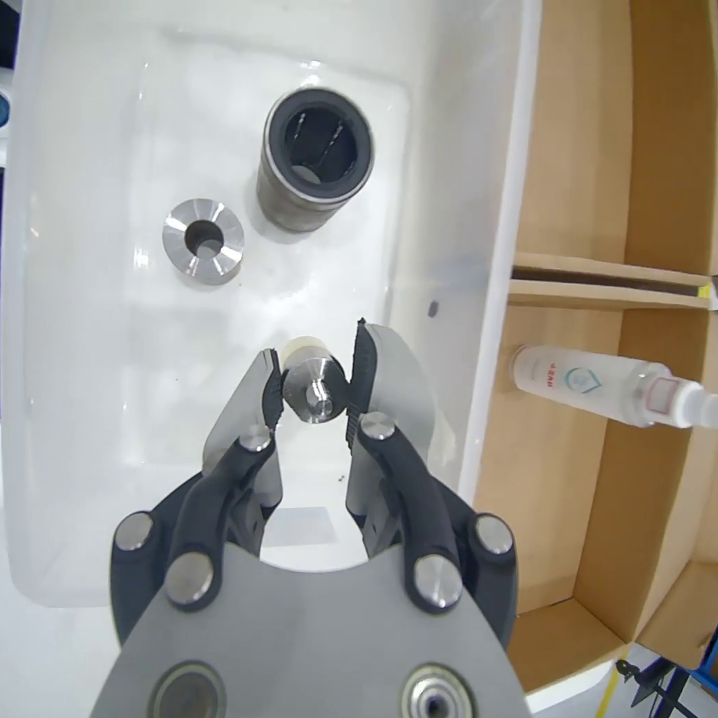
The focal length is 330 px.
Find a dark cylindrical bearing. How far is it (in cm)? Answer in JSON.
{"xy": [316, 150], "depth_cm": 17.5}
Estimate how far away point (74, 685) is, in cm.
37.3
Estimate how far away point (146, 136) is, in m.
0.19
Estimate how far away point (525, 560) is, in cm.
30.4
